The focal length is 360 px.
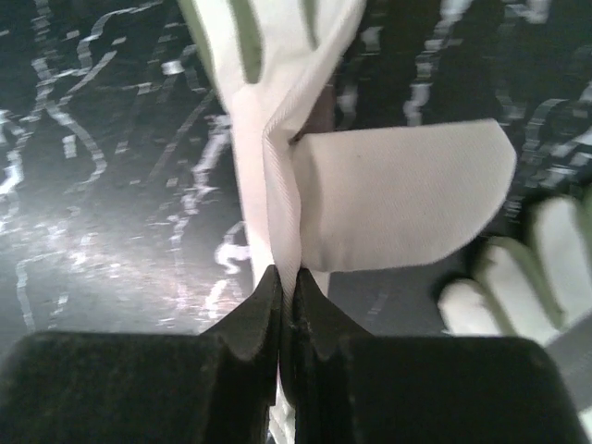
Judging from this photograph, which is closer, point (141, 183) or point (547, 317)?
point (141, 183)

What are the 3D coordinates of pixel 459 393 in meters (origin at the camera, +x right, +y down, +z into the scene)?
(0.014, 0.014, 0.030)

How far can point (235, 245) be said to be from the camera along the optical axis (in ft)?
0.677

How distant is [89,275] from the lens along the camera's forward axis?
19.8 cm

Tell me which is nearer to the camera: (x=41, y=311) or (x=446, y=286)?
(x=41, y=311)

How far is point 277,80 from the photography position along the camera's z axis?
0.545ft

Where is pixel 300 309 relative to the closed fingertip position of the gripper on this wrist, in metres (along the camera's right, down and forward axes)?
(0.003, 0.003, -0.052)

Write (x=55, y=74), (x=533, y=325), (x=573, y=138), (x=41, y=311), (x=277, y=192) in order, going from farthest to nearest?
(x=533, y=325)
(x=573, y=138)
(x=41, y=311)
(x=55, y=74)
(x=277, y=192)

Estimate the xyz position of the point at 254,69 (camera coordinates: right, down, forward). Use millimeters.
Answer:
(-20, -73, 169)

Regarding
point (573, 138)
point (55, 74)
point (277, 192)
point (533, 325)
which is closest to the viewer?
point (277, 192)

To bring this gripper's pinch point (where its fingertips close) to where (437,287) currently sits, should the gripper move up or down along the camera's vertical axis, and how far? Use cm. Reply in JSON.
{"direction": "down", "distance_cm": 2.0}

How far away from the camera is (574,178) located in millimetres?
228

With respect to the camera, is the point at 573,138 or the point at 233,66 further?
the point at 573,138

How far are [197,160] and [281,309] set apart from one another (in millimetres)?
117

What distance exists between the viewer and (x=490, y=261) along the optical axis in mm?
220

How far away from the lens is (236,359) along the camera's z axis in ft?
0.134

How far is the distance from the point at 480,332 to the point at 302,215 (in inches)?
6.74

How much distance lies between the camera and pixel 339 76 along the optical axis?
191mm

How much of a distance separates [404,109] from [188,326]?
177 millimetres

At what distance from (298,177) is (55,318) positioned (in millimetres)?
167

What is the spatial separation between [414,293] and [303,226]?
12.8 cm

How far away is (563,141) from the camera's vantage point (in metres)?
0.220

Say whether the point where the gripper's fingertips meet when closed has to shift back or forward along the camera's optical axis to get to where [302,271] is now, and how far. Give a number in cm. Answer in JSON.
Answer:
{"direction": "back", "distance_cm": 1.8}

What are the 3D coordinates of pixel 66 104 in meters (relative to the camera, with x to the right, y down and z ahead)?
(-0.113, -0.060, 0.175)

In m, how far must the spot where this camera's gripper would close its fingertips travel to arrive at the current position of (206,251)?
0.074

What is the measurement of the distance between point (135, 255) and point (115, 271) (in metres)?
0.015

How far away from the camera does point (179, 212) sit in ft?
0.646
